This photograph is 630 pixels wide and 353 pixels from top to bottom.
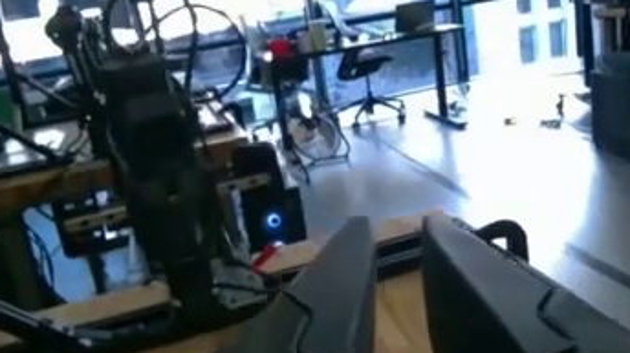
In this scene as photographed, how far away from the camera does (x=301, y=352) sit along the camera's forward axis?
62 millimetres

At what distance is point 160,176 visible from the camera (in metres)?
0.499

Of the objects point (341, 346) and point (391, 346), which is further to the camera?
point (391, 346)

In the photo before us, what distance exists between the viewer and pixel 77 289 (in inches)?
105.12

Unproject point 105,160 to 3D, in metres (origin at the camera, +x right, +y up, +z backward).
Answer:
(-0.553, 0.045, -1.620)

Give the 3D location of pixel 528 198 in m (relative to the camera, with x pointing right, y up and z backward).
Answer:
(1.112, -0.114, -3.057)

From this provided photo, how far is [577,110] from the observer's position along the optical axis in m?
4.180

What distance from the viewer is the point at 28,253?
164.6 cm

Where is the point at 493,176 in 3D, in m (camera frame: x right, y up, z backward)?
(1.054, 0.001, -3.470)

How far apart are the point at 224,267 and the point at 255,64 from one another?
12.254ft

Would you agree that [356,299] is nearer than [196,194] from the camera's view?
Yes

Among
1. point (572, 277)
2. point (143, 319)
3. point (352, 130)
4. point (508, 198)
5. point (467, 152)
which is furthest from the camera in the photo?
point (352, 130)

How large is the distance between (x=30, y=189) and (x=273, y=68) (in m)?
2.881

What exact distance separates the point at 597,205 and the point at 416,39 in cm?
222.3

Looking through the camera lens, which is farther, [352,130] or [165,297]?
[352,130]

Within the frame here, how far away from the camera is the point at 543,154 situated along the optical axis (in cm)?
369.1

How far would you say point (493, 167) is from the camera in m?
3.611

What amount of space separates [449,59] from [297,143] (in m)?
1.646

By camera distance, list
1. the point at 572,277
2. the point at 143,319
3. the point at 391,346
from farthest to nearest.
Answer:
1. the point at 572,277
2. the point at 143,319
3. the point at 391,346

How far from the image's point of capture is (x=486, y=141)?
162.48 inches

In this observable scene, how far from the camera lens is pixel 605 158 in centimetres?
343.8

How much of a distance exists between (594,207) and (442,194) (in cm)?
80.5

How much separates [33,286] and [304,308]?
1.783 m
